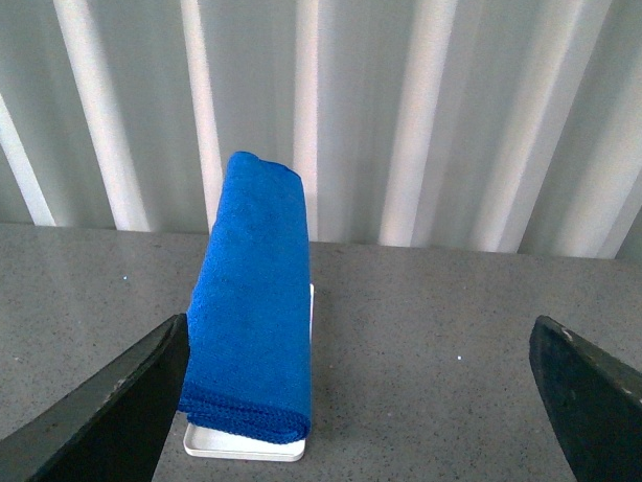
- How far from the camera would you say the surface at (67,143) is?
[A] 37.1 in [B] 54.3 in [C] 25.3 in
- C
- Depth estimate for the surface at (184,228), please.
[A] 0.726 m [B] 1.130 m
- A
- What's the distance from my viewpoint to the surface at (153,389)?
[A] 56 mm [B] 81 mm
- B
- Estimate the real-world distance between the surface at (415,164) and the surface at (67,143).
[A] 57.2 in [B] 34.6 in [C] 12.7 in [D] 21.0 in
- D
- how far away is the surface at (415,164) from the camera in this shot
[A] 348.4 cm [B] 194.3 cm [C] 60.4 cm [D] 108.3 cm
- C
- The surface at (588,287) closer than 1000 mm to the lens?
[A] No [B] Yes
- B
